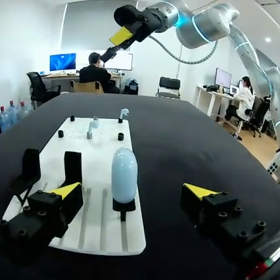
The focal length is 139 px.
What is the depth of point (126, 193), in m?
0.11
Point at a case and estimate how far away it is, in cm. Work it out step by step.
Pixel: (123, 172)
Edges: (112, 175), (138, 176)
Apparent size = √((138 - 112)² + (176 - 175)²) = 26 px
Actual size ≈ 2.2 cm
Depth = focal length × actual size / apparent size = 139 × 2.2 / 26 = 11.8 cm
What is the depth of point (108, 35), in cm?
225.6
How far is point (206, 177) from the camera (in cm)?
19.3
